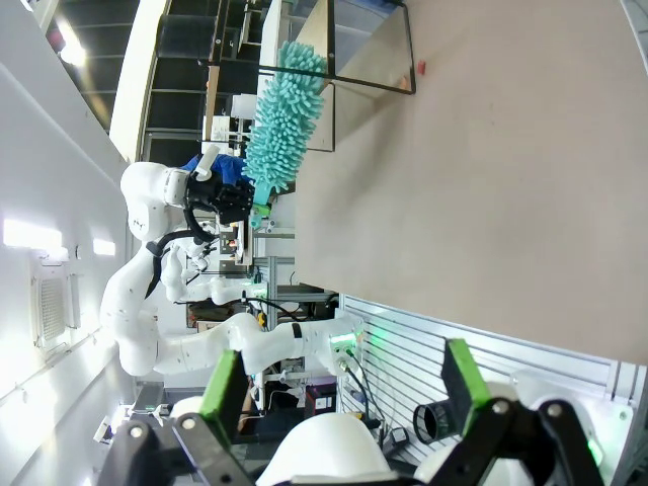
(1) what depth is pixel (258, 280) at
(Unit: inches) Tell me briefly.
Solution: Pixel (258, 280) sits 112.7 in from the camera.
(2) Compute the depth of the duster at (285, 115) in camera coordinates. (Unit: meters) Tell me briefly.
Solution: The camera is separated from the duster at (285, 115) by 0.588 m.
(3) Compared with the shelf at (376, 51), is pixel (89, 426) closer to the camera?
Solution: no
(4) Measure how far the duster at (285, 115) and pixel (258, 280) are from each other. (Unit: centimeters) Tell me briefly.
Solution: The actual distance between the duster at (285, 115) and pixel (258, 280) is close to 236.8 cm.
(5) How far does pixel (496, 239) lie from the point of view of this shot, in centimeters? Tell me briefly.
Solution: The depth of pixel (496, 239) is 41.6 cm.
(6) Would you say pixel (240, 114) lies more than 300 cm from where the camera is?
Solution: yes
